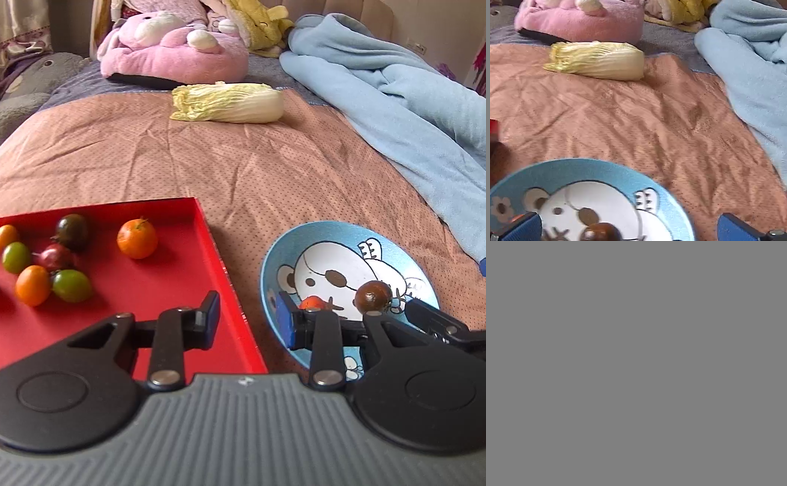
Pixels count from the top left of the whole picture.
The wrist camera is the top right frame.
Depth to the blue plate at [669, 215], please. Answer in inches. About 10.2 in.
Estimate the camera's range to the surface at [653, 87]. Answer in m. About 0.539 m.
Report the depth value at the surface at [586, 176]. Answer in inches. About 11.6 in.
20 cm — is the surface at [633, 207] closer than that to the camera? No.
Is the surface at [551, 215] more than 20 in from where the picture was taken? No.
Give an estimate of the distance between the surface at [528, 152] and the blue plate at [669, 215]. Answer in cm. About 18.9 cm.
